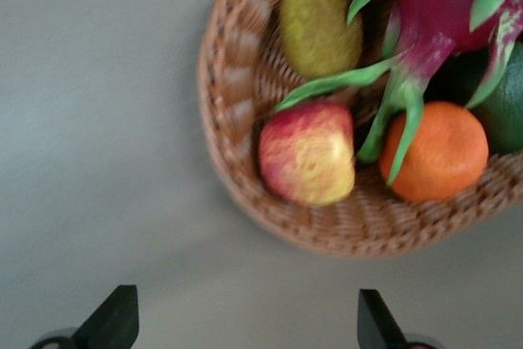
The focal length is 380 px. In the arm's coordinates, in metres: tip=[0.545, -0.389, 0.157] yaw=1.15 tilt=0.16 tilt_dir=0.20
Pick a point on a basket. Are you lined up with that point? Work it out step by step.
Basket: pixel (246, 76)
Spot straight below the gripper: (241, 200)
Gap right in the picture ≈ 0.006 m
Gap up in the picture ≈ 0.102 m
Picture right, in the arm's axes = (cos(yaw), sin(yaw)) = (cos(1.15), sin(1.15)) = (0.408, 0.913)
Picture up, in the arm's axes = (-sin(yaw), cos(yaw)) = (-0.913, 0.408)
Move = gap right · picture right + gap up · picture up = 0.006 · (0.408, 0.913) + 0.102 · (-0.913, 0.408) = (-0.091, 0.047) m
Target = tip + move = (0.545, -0.389) + (-0.091, 0.047) = (0.454, -0.342) m
Distance to move = √((-0.091)² + 0.047²) = 0.102 m
Lined up (within 0.02 m)? 0.102 ≥ 0.02, so no
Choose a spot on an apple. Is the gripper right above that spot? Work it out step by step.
Apple: pixel (305, 149)
Spot straight below the gripper: (241, 200)
Gap right in the picture ≈ 0.040 m
Gap up in the picture ≈ 0.057 m
Picture right, in the arm's axes = (cos(yaw), sin(yaw)) = (cos(1.15), sin(1.15)) = (0.408, 0.913)
Picture up, in the arm's axes = (-sin(yaw), cos(yaw)) = (-0.913, 0.408)
Move = gap right · picture right + gap up · picture up = 0.040 · (0.408, 0.913) + 0.057 · (-0.913, 0.408) = (-0.036, 0.060) m
Target = tip + move = (0.545, -0.389) + (-0.036, 0.060) = (0.509, -0.329) m
Distance to move = √((-0.036)² + 0.060²) = 0.070 m
Lined up (within 0.02 m)? 0.070 ≥ 0.02, so no
